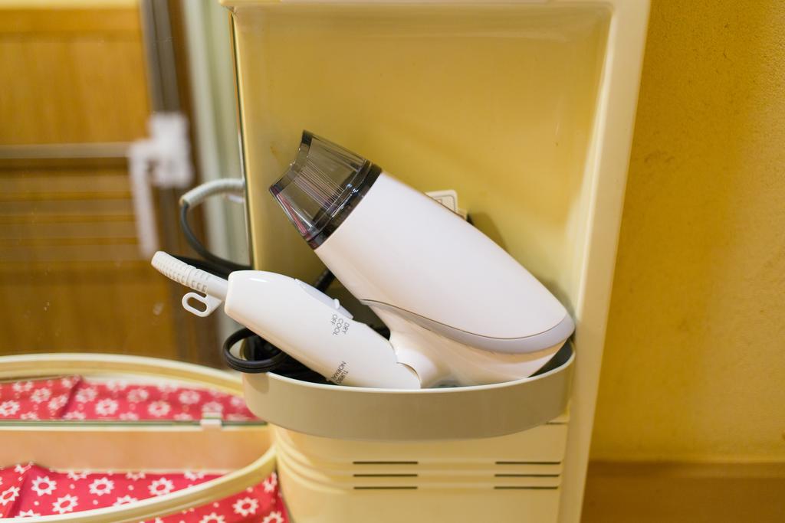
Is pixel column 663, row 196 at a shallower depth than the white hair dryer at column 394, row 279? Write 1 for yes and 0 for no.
0
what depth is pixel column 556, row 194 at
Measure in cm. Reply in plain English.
Pixel column 556, row 194 has a depth from the camera of 42.6cm.
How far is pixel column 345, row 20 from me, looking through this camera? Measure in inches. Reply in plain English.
The z-distance from the camera to pixel column 345, row 20 is 15.6in.
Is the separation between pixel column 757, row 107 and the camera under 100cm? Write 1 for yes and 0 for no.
1
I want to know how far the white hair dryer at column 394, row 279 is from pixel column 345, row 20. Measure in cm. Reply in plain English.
The real-world distance between the white hair dryer at column 394, row 279 and pixel column 345, row 20 is approximately 16.9cm.
